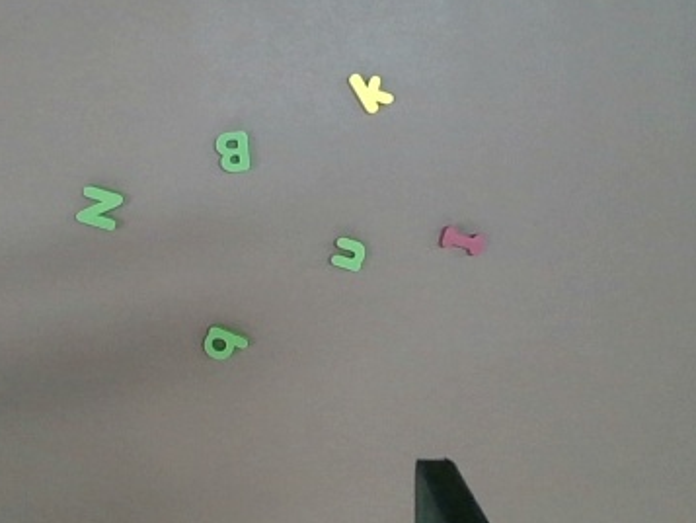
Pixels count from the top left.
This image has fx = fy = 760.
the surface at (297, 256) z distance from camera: 24 inches
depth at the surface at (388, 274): 24 inches
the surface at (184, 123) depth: 22 inches
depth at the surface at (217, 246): 23 inches
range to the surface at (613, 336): 25 inches
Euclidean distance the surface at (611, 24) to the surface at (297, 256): 12 inches
